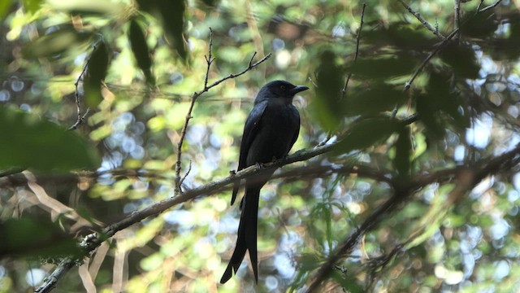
Input: Depth of the green leaf at 329,92 from the viewer? No need to be exact.
Output: 78 cm
